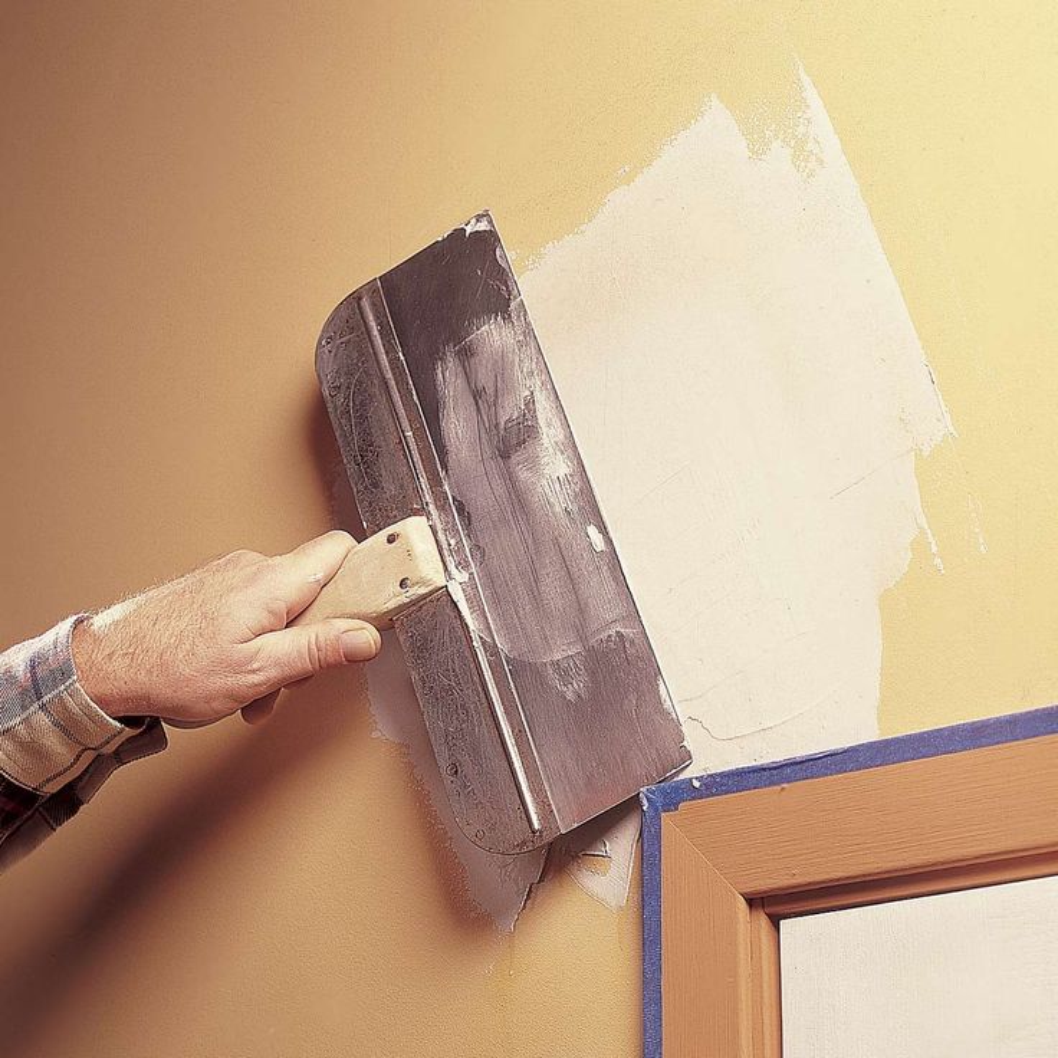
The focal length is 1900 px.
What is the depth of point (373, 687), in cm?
103.7
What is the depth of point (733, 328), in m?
0.928
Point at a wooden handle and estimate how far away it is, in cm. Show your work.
Position in the image: (374, 585)
Edges: (242, 710), (431, 532)
Apparent size = √((431 - 242)² + (710 - 532)²) = 260 px
Actual size ≈ 12.9 cm
Depth = focal length × actual size / apparent size = 1900 × 12.9 / 260 = 94.3 cm
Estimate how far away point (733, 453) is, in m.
0.917
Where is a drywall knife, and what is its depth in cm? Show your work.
Position in the image: (502, 549)
Edges: (407, 260), (575, 825)
Apparent size = √((575 - 407)² + (825 - 260)²) = 589 px
Actual size ≈ 29.2 cm
Depth = focal length × actual size / apparent size = 1900 × 29.2 / 589 = 94.2 cm
